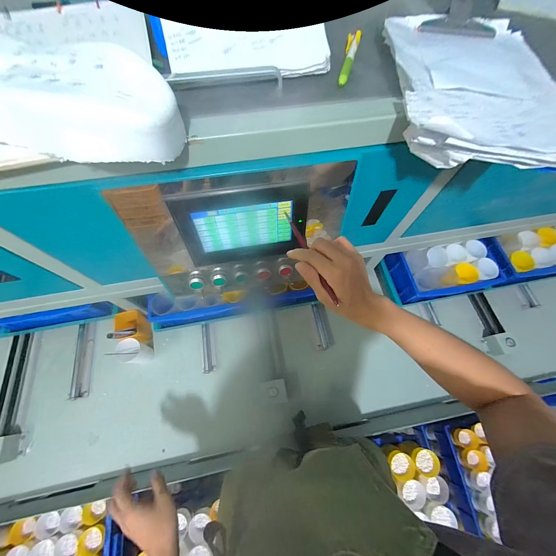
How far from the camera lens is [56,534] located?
67.1 centimetres

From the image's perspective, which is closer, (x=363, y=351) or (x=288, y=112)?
(x=288, y=112)

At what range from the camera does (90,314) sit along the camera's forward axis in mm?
701

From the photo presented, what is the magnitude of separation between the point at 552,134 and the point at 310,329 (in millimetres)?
612

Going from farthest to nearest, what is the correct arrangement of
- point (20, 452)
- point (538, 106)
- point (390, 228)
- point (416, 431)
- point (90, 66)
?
1. point (416, 431)
2. point (20, 452)
3. point (390, 228)
4. point (538, 106)
5. point (90, 66)

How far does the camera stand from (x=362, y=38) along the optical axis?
375mm

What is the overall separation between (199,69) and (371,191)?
306 mm

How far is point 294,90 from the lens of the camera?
1.102ft

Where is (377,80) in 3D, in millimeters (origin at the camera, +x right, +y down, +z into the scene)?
(141, -279, 346)

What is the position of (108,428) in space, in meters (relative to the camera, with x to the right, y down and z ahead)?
(-0.457, 0.406, 0.660)

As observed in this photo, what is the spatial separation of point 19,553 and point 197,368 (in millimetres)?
644

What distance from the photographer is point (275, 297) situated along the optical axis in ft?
2.488

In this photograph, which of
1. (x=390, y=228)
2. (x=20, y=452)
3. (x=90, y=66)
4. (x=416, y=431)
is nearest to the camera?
(x=90, y=66)

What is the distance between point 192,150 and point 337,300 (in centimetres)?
25.9

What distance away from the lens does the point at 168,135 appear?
0.239m

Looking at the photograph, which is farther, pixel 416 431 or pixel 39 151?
pixel 416 431

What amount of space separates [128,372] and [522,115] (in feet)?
3.139

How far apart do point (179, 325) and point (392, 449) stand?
68.5cm

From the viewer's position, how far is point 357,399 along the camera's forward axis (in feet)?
2.298

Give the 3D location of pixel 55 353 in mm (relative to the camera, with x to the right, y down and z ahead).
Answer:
(-653, 221, 719)

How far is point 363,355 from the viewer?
72.3 cm

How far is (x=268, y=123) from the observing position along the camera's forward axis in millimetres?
329
